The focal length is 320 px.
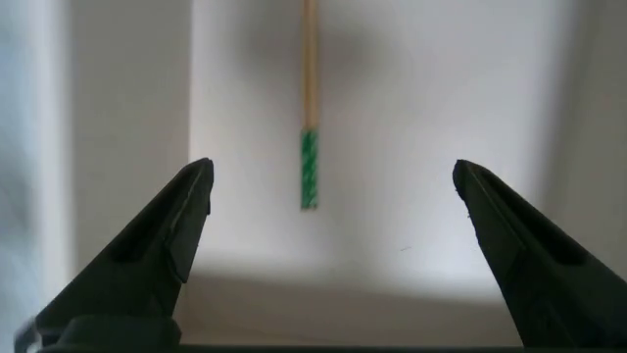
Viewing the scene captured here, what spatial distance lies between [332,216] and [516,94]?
0.183m

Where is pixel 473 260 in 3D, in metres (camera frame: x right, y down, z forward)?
(0.145, 0.077, 0.284)

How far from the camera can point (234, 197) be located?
0.965 feet

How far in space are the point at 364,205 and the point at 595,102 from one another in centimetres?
18.4

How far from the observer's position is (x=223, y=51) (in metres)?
0.268

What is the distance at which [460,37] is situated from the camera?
259mm

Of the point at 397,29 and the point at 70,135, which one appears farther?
the point at 397,29

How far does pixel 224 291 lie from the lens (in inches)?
12.27

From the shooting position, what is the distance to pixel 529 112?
26.1cm

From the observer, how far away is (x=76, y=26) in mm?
150

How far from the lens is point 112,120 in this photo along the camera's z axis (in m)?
0.179

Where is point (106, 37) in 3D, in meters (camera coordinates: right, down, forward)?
(-0.108, -0.072, 0.169)

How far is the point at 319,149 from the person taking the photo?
0.914 feet

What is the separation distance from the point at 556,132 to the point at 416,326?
208 mm

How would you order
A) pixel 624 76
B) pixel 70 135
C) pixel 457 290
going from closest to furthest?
1. pixel 70 135
2. pixel 624 76
3. pixel 457 290

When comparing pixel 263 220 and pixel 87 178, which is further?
pixel 263 220

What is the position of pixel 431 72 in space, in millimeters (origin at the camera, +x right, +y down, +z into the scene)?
(99, -84, 264)

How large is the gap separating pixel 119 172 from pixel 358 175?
0.179 metres

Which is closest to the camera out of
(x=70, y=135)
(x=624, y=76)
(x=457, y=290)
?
(x=70, y=135)

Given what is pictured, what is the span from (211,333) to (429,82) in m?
0.306

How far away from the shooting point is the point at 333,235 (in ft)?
0.957

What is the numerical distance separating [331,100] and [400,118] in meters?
0.060
